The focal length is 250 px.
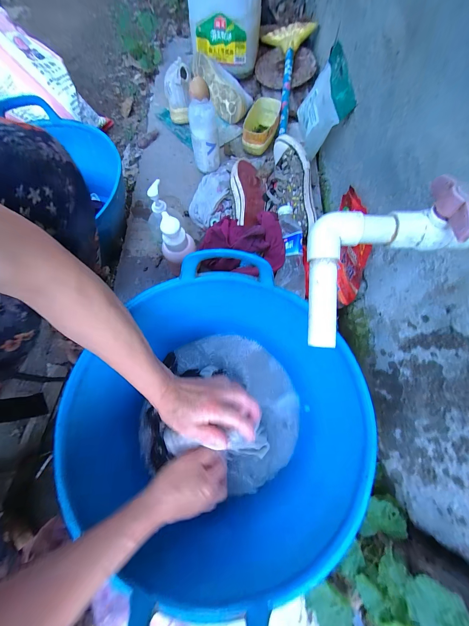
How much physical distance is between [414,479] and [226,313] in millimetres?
364

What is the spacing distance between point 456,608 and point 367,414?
18.3cm

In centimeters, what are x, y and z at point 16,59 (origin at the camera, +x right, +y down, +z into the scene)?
(-58.1, -67.5, 66.9)

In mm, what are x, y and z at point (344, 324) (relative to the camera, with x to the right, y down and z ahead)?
(243, 26, 554)

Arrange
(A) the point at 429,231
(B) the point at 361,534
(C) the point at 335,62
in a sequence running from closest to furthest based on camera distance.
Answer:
(A) the point at 429,231, (B) the point at 361,534, (C) the point at 335,62

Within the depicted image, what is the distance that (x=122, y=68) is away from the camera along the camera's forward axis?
3.235 feet

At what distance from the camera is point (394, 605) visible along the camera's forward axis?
305 mm

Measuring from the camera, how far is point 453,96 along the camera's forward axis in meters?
0.30

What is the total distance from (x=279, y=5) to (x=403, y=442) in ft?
5.28

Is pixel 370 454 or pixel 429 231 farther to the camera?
pixel 370 454

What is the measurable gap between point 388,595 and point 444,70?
0.66 m

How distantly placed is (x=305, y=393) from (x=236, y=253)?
0.28 metres

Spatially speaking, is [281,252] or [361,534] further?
[281,252]

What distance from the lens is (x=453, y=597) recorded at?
24.6 cm

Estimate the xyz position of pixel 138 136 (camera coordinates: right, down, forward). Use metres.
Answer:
(-0.306, -0.559, 0.798)

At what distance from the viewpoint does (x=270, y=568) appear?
0.30 metres

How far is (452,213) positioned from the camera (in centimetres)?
20.9

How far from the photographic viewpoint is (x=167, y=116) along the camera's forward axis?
0.75m

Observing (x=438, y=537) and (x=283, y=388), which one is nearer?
(x=438, y=537)

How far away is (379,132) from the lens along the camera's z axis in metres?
0.43

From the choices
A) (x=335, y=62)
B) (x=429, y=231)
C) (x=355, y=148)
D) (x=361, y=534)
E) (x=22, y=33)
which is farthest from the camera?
(x=22, y=33)

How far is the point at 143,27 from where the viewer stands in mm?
1054

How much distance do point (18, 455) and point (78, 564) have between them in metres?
0.43
